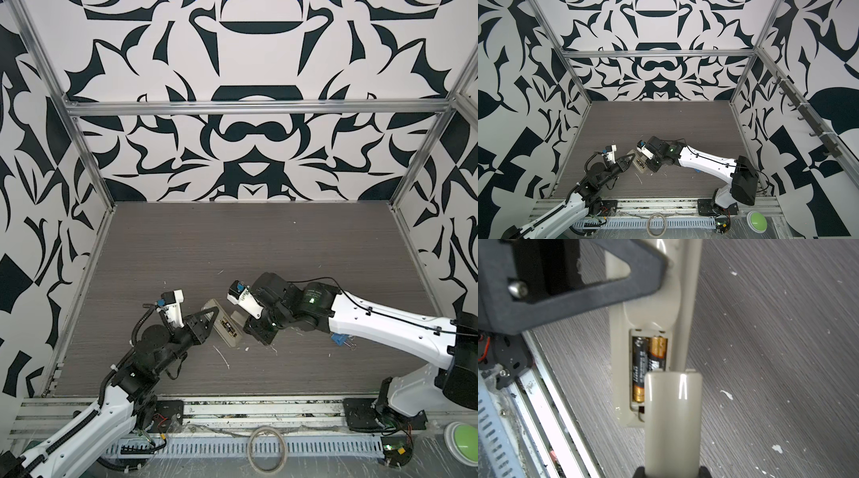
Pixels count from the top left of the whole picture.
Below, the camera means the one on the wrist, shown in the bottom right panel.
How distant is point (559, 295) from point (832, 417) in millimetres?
268

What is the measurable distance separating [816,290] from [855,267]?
4.6cm

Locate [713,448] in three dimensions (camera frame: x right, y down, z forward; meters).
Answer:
(0.052, 0.097, 0.226)

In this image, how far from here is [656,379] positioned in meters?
0.08

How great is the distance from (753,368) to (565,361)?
238 millimetres

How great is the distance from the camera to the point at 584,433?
254mm

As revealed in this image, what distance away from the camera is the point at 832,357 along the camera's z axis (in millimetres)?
213

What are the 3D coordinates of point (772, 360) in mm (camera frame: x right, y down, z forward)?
(117, 2, 223)

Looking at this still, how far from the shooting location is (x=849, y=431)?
0.20m

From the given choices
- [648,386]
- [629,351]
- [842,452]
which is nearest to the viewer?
[648,386]

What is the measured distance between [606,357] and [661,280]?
0.18 m

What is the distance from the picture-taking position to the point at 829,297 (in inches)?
8.62

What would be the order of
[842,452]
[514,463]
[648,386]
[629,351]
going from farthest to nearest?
1. [514,463]
2. [842,452]
3. [629,351]
4. [648,386]

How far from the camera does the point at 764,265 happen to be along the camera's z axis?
23.4cm

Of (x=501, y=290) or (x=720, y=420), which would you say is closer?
(x=501, y=290)

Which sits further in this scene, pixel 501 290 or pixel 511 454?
pixel 511 454

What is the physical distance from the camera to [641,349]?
0.12m

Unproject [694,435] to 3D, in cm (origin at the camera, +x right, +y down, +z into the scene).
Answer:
(1.1, 3.1, 8.3)

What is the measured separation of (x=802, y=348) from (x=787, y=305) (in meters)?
0.05

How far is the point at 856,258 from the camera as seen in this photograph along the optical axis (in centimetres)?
21.7

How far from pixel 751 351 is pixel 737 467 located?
12.3 centimetres

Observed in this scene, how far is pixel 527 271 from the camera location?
0.09 m

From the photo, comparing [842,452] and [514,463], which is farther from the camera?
[514,463]
